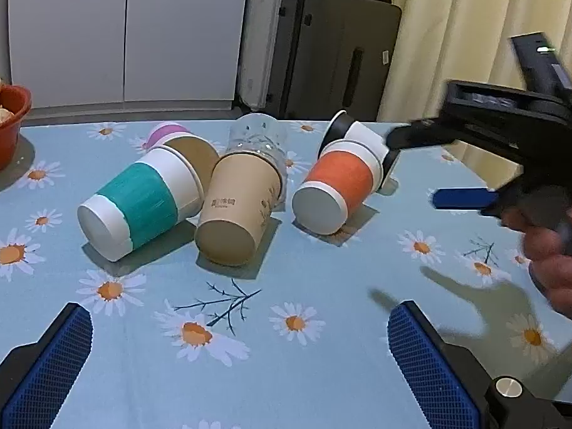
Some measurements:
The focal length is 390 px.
What's the teal-banded cup's width? (in meters) Roughly is fine. Reply in plain English. Probably around 0.06 m.
how long is the teal-banded cup
(in meters) Roughly is fine. Reply in plain English. It comes to about 0.11 m.
